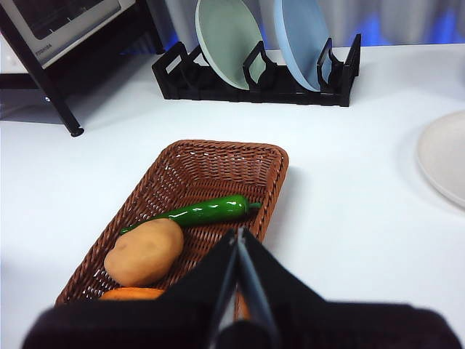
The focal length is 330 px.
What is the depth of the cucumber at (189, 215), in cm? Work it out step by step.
Physical span ≈ 2.8 cm
Opposite edges: (188, 205), (191, 226)
Span in pixels = sqrt((191 - 188)^2 + (226 - 205)^2) = 21 px
Distance from the camera = focal length * physical span / span in pixels = 330 * 2.8 / 21 = 44.0 cm
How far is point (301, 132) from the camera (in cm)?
56.1
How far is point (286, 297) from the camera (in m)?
0.079
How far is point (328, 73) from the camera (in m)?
0.624
